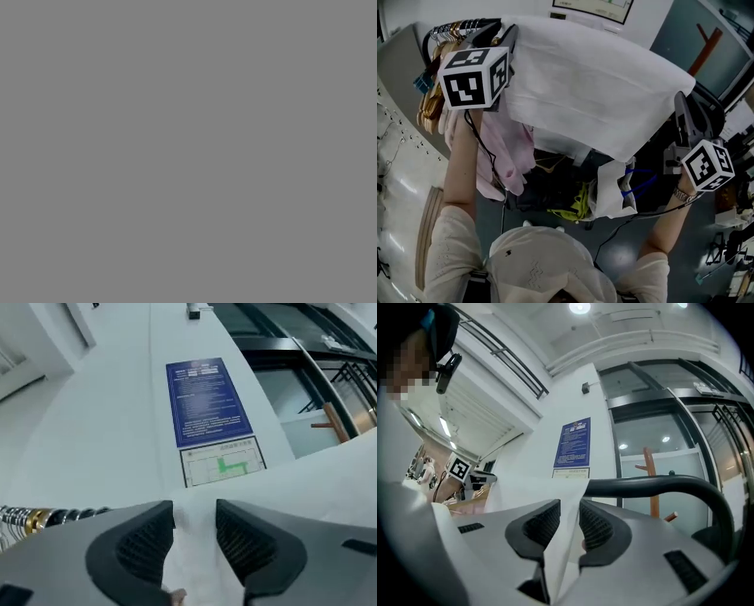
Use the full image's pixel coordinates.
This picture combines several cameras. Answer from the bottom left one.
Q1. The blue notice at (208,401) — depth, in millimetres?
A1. approximately 588 millimetres

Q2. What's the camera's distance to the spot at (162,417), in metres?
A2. approximately 0.581 metres

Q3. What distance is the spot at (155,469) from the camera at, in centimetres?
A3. approximately 52.5 centimetres

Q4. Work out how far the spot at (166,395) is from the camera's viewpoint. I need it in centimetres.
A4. approximately 61.0 centimetres

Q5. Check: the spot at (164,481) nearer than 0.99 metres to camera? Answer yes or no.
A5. yes

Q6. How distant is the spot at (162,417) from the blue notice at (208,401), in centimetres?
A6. approximately 20.3 centimetres

